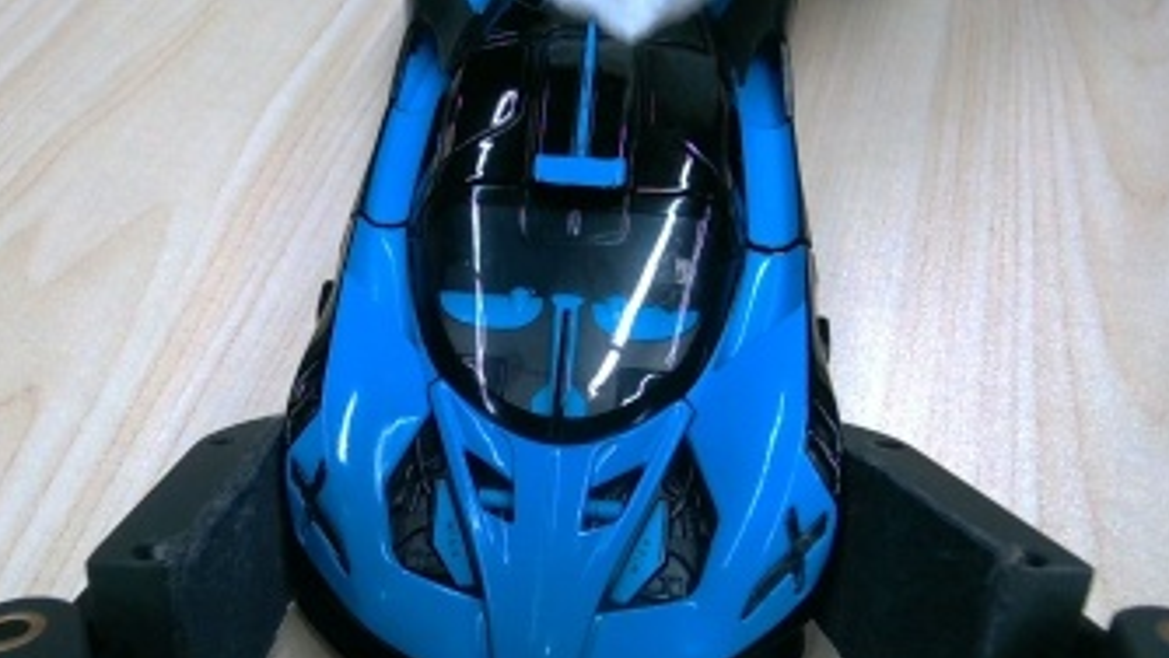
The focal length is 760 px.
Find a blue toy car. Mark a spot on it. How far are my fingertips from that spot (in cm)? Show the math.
Where the fingertips would meet: pixel (540, 467), depth ≈ 11.4 cm
Blue toy car: pixel (565, 442), depth ≈ 8.2 cm
Forward = object depth - fingertip depth = 8.2 - 11.4 = -3.2 cm
Right of the fingertips ≈ 0.0 cm
Down from the fingertips ≈ -0.5 cm
Straight-line distance = √(forward² + right² + down²) = √((-3.2)² + 0.0² + (-0.5)²) = 3.2 cm
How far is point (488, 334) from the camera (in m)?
0.087
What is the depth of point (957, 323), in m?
0.122
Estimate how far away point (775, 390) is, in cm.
8.3
